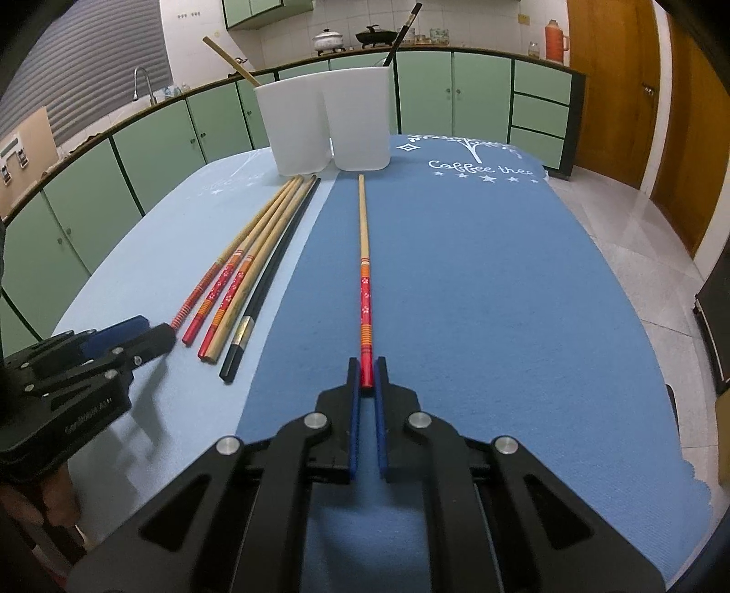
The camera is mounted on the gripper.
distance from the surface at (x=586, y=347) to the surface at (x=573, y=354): 1.2 centimetres
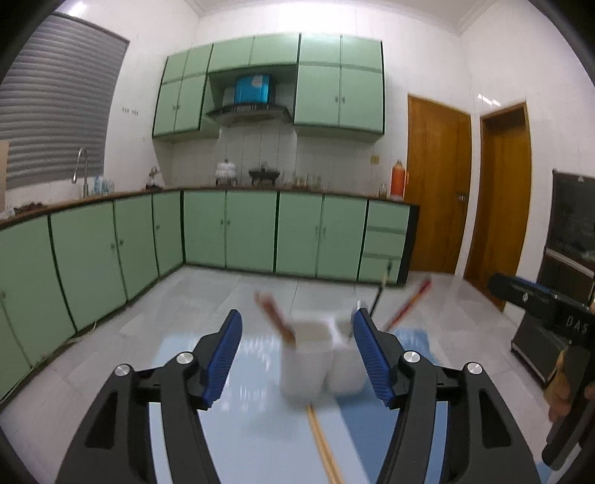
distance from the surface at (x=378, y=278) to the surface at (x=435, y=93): 224.6 centimetres
